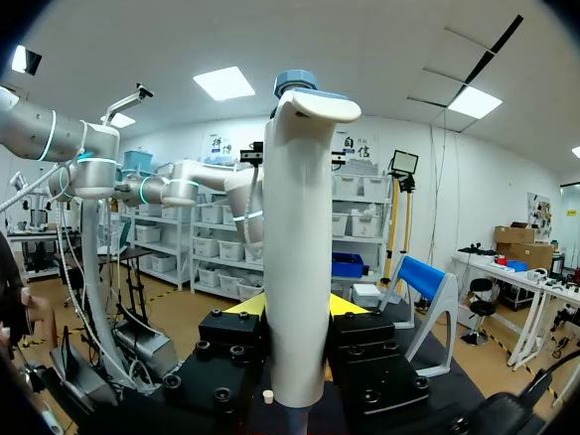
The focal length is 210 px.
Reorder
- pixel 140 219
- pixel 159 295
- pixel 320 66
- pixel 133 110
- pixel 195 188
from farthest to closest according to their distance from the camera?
pixel 140 219 > pixel 133 110 > pixel 159 295 > pixel 320 66 > pixel 195 188

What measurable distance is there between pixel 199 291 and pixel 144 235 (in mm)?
1247

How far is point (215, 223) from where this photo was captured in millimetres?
2465

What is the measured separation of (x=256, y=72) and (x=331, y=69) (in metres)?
0.799

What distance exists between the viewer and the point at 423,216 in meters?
2.428

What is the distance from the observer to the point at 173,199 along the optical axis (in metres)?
0.700

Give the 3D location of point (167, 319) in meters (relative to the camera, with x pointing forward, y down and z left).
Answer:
(1.683, 1.028, 1.259)

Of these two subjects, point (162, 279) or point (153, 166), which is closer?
point (162, 279)

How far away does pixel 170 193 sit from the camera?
0.701 m

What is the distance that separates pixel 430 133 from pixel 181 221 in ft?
12.272

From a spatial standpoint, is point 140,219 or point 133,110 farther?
point 140,219

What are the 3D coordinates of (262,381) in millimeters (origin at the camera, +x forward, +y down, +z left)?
(356, 363, 65)

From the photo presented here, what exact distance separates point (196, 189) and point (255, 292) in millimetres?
1649

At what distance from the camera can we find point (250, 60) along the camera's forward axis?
164.1 centimetres

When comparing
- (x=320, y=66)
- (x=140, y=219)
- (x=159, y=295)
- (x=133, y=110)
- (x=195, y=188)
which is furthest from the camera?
(x=140, y=219)

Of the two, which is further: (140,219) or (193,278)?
(140,219)

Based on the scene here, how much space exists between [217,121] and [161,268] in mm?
2484

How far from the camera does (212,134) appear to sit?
3056 mm

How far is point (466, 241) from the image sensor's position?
2.274 meters

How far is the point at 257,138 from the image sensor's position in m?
2.900

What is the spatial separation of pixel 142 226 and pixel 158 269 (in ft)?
2.325

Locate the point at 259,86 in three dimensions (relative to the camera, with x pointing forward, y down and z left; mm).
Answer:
(2163, -1574, 380)

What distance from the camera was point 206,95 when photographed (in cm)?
232.2
